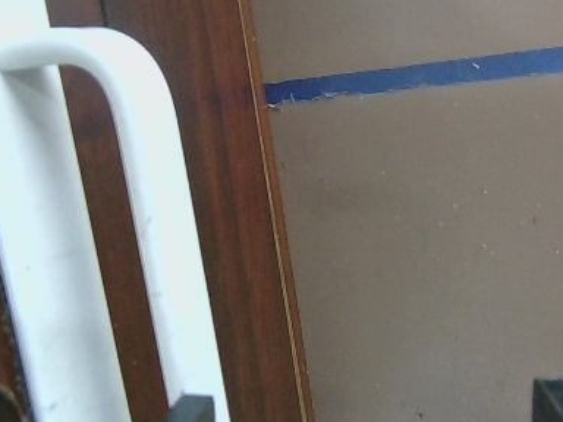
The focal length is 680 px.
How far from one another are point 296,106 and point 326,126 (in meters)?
0.016

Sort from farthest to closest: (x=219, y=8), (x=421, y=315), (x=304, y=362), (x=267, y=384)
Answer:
(x=304, y=362) > (x=421, y=315) > (x=267, y=384) > (x=219, y=8)

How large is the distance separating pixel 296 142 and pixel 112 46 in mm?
167

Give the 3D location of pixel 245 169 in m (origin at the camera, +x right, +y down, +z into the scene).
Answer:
(-0.014, -0.017, 0.269)

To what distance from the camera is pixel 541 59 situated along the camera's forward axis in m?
0.255

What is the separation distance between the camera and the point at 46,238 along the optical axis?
5.86 inches

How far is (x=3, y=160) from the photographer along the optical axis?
0.140 metres

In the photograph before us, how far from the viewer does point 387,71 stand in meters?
0.275

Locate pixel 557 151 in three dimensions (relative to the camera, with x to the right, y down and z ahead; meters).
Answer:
(0.109, -0.023, 0.262)

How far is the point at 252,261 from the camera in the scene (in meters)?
0.270

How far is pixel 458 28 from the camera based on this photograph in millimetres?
262

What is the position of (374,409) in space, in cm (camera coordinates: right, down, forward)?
(4.3, 9.1, 31.6)

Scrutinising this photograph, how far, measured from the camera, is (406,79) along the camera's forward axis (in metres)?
0.274

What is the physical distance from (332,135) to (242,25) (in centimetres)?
6.0

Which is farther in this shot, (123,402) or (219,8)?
(219,8)

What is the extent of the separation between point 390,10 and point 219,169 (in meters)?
0.097

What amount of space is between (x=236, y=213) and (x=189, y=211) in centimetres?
11.3

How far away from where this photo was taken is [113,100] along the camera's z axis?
0.134 m

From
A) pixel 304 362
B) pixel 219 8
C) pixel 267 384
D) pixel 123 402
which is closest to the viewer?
pixel 123 402

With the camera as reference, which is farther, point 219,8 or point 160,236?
point 219,8

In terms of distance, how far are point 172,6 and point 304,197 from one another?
0.112m

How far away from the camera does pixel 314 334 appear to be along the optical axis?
0.316 m
